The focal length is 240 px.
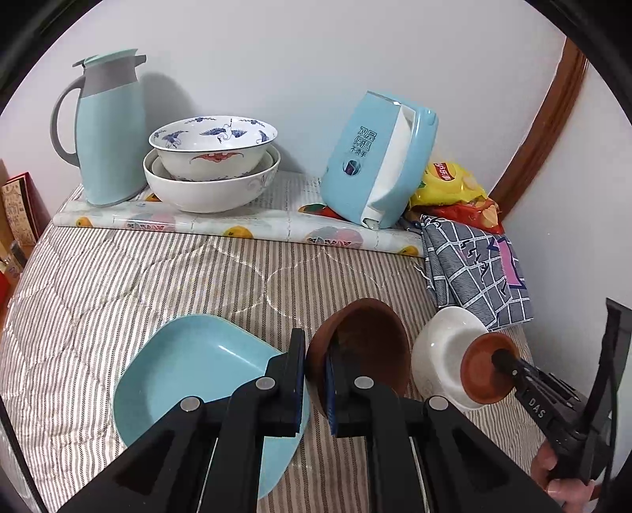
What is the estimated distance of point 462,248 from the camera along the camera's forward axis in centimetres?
32.2

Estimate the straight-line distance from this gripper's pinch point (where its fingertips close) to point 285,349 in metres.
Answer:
0.11

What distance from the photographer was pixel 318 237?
30.6 centimetres

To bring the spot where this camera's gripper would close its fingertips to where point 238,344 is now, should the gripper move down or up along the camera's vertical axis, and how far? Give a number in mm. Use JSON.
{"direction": "down", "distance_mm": 24}

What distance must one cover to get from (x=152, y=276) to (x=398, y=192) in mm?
297

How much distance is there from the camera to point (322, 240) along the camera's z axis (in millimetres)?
309

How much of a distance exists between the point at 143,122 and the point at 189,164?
0.519ft

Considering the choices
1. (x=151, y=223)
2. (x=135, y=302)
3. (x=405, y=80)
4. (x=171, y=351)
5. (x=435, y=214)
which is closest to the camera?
(x=171, y=351)

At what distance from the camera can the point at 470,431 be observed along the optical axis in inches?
1.87

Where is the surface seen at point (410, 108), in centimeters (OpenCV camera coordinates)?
(11.4, -19.3, 21.6)

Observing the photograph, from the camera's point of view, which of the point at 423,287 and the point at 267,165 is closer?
the point at 267,165

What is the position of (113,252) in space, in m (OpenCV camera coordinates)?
(-0.253, -0.028, 0.232)

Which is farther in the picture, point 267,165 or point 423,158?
point 267,165

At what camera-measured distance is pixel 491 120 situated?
1.114 feet

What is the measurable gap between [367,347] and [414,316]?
19.7 centimetres

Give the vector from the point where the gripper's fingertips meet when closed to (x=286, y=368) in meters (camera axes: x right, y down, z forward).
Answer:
(-0.009, 0.000, -0.046)

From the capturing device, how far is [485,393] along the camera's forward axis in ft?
0.52

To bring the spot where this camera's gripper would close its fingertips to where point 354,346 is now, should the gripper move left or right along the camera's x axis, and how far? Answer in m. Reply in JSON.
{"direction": "right", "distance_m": 0.024}

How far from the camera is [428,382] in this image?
0.19m

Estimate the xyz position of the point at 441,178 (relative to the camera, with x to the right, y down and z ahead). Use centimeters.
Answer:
(24.2, -18.0, 38.6)

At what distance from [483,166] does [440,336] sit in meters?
0.48

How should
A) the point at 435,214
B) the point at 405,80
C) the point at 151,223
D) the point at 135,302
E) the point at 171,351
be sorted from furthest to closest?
the point at 435,214 → the point at 405,80 → the point at 151,223 → the point at 135,302 → the point at 171,351

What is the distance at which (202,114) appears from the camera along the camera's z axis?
0.31 m

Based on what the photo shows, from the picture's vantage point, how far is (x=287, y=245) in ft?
1.01

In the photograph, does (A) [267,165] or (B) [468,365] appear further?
(A) [267,165]

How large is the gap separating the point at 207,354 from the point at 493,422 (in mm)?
370

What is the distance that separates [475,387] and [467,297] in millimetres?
138
